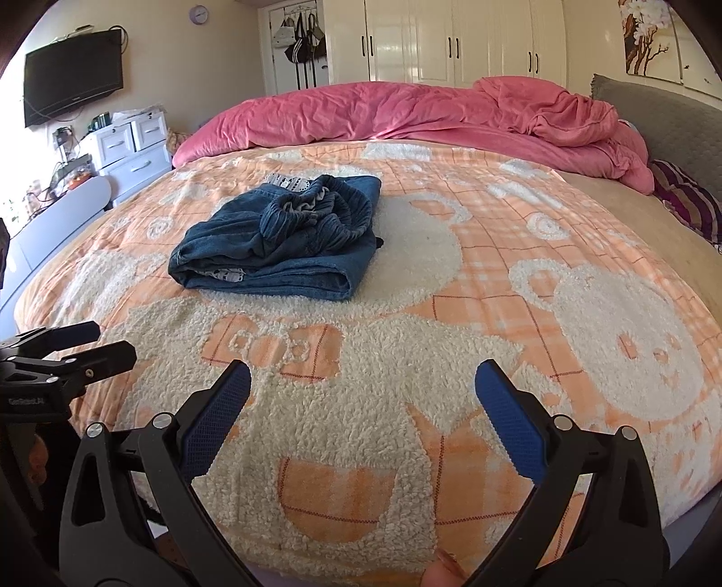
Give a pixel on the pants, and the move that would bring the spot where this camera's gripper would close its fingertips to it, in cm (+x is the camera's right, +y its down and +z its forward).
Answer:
(280,244), offset (-6.7, -7.3, 9.0)

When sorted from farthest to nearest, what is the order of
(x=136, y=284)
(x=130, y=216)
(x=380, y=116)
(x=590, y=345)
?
(x=380, y=116)
(x=130, y=216)
(x=136, y=284)
(x=590, y=345)

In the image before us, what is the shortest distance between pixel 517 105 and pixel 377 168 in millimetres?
597

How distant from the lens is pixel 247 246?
0.659ft

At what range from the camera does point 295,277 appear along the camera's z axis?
8.45 inches

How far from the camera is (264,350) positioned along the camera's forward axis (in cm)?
17.7

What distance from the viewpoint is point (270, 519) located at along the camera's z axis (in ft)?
0.315

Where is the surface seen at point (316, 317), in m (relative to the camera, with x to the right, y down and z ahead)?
(-0.032, 0.021, 0.200)

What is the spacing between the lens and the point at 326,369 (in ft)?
0.537

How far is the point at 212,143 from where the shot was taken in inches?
31.27

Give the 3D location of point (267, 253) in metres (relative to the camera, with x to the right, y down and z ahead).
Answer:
(-0.075, -0.029, 0.216)

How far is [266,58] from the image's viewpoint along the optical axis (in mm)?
2390

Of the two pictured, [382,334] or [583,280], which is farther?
[583,280]

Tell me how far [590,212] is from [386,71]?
2550mm

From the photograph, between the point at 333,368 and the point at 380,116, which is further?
the point at 380,116

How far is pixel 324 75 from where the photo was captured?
99.27 inches

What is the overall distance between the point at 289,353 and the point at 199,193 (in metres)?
0.454

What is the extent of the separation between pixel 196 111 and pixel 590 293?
270.0 cm
